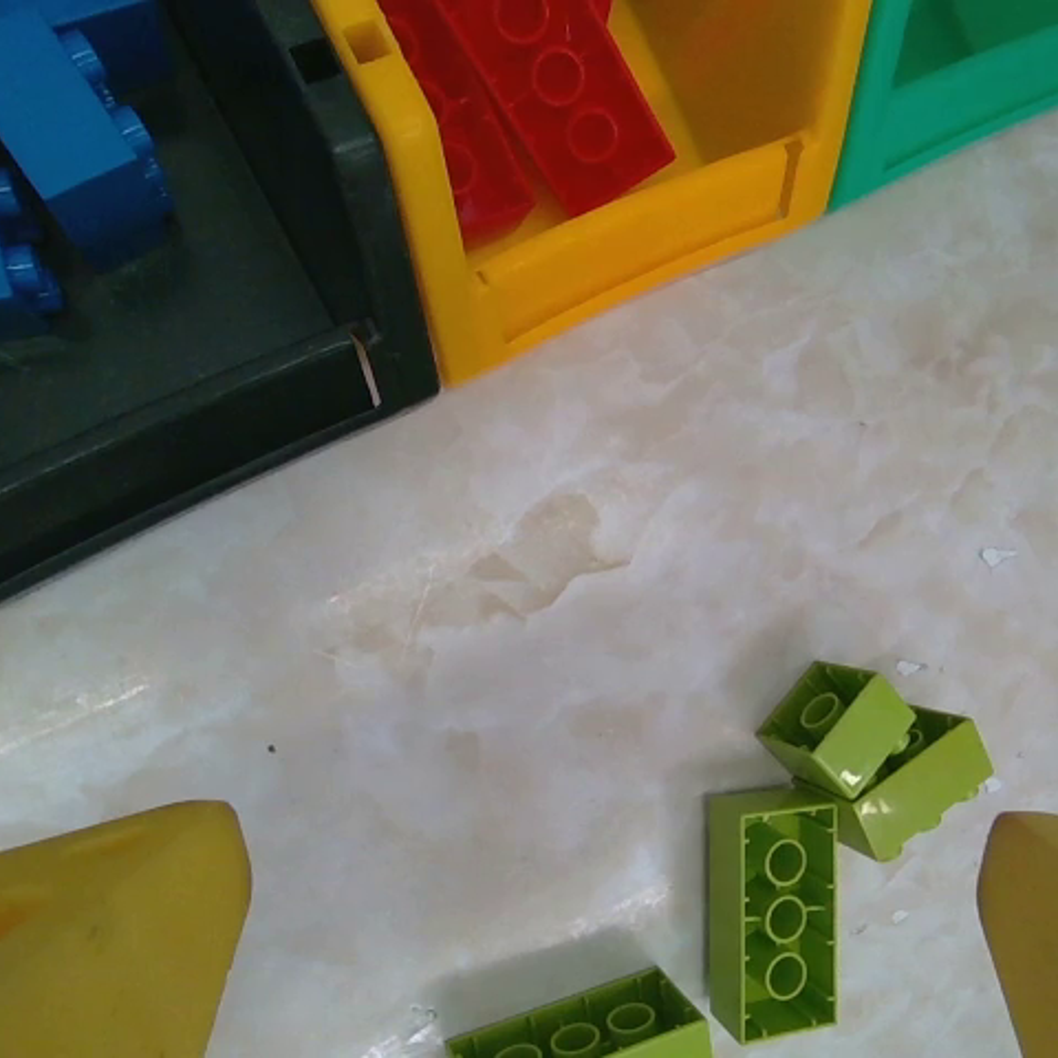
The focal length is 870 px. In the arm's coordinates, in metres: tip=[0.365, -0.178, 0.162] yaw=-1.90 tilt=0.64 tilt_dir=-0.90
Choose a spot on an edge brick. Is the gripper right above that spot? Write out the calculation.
Edge brick: at (580, 1026)
Going straight down, the gripper lands at: (406, 703)
Offset right in the picture ≈ 0.046 m
Offset up in the picture ≈ -0.086 m
Picture right, in the arm's axes = (cos(yaw), sin(yaw)) = (cos(-1.90), sin(-1.90)) = (-0.323, -0.946)
Picture up, in the arm's axes = (-sin(yaw), cos(yaw)) = (0.946, -0.323)
Move = offset right × picture right + offset up × picture up = 0.046 × (-0.323, -0.946) + (-0.086) × (0.946, -0.323) = (-0.096, -0.016) m
Goal = tip + move = (0.365, -0.178) + (-0.096, -0.016) = (0.269, -0.194) m
Distance to move = √((-0.096)² + (-0.016)²) = 0.097 m
Lined up (within 0.02 m)? 0.097 ≥ 0.02, so no
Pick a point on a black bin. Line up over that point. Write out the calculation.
Black bin: at (184, 430)
Going straight down, the gripper lands at: (406, 703)
Offset right in the picture ≈ -0.053 m
Offset up in the picture ≈ 0.061 m
Picture right, in the arm's axes = (cos(yaw), sin(yaw)) = (cos(-1.90), sin(-1.90)) = (-0.323, -0.946)
Picture up, in the arm's axes = (-sin(yaw), cos(yaw)) = (0.946, -0.323)
Move = offset right × picture right + offset up × picture up = -0.053 × (-0.323, -0.946) + 0.061 × (0.946, -0.323) = (0.075, 0.030) m
Goal = tip + move = (0.365, -0.178) + (0.075, 0.030) = (0.440, -0.148) m
Distance to move = √(0.075² + 0.030²) = 0.081 m
Lined up before the move (within 0.02 m)? 0.081 ≥ 0.02, so no
